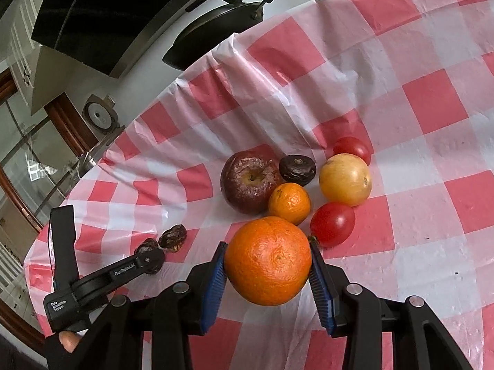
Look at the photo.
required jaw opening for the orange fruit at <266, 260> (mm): 42
